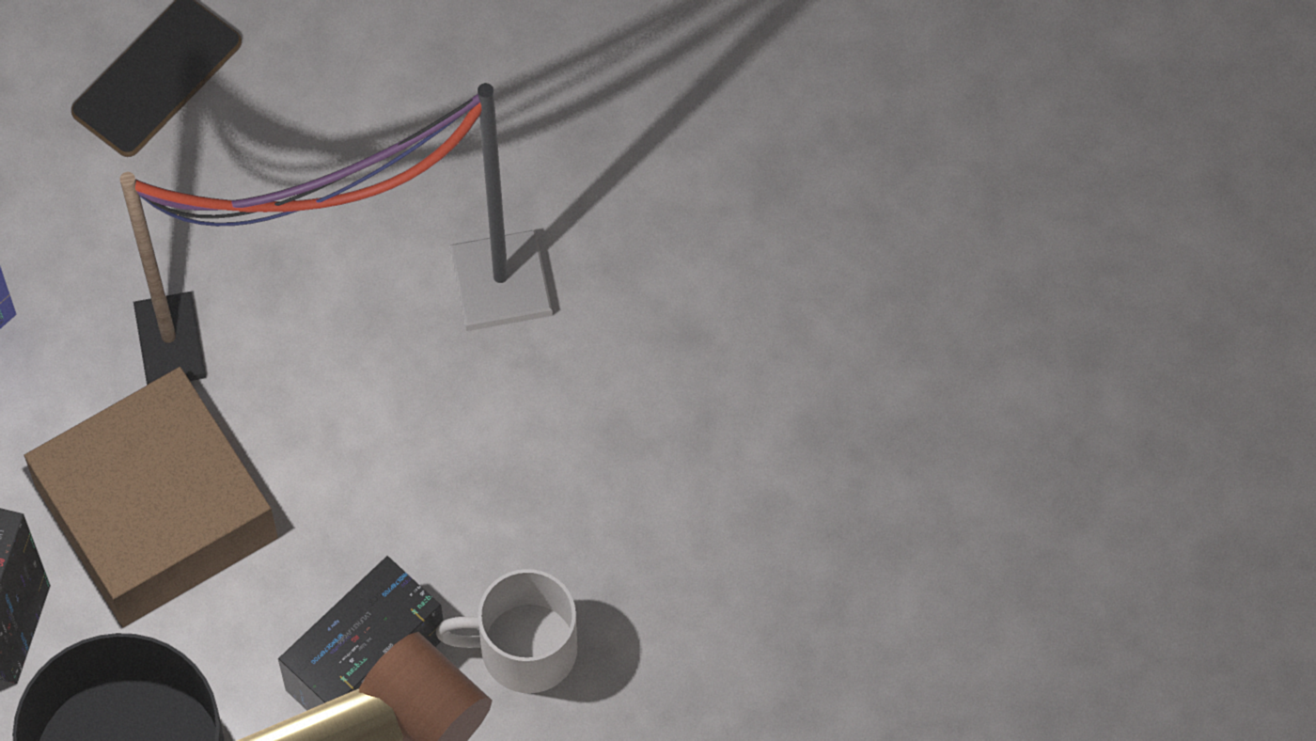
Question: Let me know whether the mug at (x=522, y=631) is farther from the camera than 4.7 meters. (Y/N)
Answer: N

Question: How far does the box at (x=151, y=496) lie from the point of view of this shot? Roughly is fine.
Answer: 3.5 meters

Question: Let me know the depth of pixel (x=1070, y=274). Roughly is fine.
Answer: 3.7 meters

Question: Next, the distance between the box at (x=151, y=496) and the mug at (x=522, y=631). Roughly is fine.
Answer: 0.3 meters

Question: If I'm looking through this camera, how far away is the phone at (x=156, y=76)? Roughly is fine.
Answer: 3.8 meters

